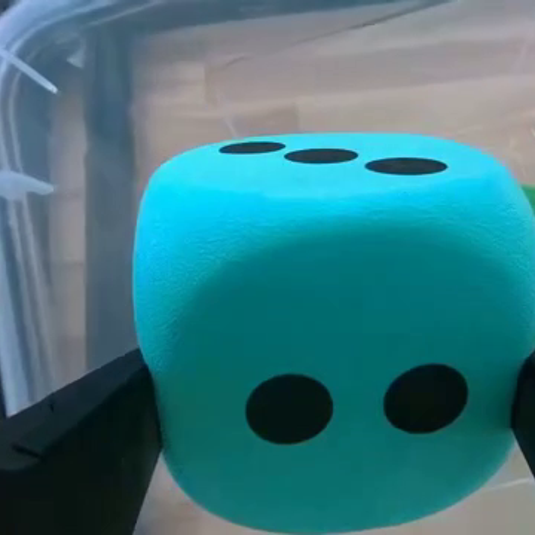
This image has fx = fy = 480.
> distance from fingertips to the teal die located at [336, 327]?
0.030 m
